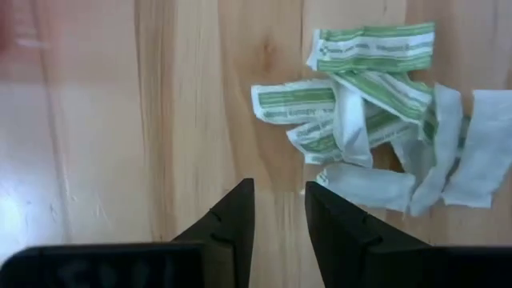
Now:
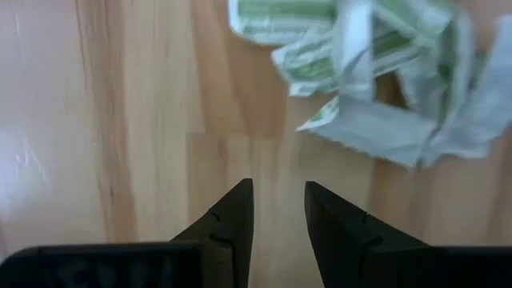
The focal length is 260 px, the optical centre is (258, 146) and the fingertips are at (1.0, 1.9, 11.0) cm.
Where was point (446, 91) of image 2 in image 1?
[432, 152]
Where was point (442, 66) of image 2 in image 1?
[427, 133]
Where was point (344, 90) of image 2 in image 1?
[346, 160]
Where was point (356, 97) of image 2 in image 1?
[357, 164]
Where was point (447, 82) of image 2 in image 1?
[431, 144]
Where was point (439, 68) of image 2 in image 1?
[425, 135]
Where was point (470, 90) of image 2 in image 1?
[460, 149]
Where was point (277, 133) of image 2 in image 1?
[296, 190]
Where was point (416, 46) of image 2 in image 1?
[403, 122]
